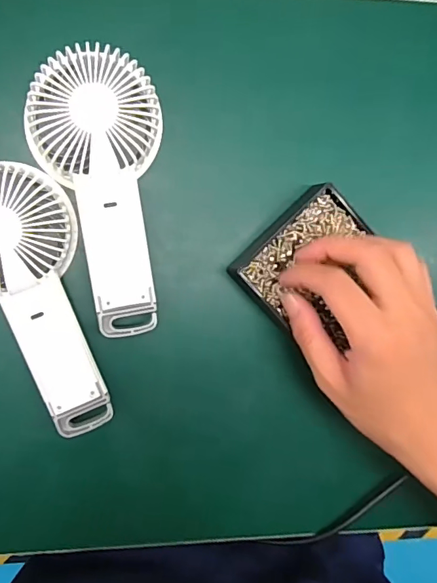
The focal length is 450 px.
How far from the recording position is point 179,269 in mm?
323

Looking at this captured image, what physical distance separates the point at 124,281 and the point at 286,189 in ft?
0.471

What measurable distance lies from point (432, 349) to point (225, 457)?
0.153 metres

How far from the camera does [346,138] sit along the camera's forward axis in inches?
13.96

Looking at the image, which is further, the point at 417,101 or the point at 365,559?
the point at 365,559

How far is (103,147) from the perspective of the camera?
0.871 ft

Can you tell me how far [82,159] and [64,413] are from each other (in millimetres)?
161

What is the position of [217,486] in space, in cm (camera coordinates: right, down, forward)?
(-0.3, 14.1, 33.5)

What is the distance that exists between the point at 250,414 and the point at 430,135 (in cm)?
24.6

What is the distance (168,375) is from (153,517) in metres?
0.109

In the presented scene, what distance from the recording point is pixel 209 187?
334 millimetres

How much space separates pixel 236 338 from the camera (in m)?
0.336

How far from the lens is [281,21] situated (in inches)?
12.97

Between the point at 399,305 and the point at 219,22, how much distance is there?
223mm

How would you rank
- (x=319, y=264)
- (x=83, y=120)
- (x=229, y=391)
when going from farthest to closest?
1. (x=229, y=391)
2. (x=319, y=264)
3. (x=83, y=120)

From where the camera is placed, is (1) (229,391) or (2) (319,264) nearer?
(2) (319,264)

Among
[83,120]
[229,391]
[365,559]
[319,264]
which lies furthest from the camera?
[365,559]

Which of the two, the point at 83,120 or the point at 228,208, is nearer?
the point at 83,120

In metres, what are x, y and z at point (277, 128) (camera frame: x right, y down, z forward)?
(0.040, -0.121, 0.345)

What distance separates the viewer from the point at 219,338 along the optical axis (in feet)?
1.094

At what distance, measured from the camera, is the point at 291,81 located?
13.46 inches

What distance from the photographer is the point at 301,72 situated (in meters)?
0.342

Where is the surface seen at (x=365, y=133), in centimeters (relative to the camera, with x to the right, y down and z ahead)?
(10.4, -11.7, 35.6)
